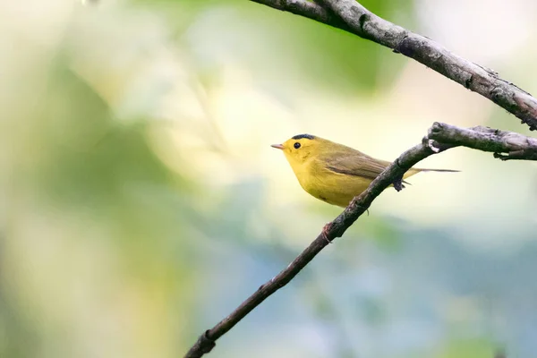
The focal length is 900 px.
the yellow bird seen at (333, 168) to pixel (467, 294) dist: 144 millimetres.
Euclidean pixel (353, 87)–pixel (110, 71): 183 millimetres.
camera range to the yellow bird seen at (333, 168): 549 millimetres.
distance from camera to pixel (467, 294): 614 millimetres.
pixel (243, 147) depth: 669 millimetres.
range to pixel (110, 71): 681 millimetres.
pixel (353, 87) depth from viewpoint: 672 millimetres.
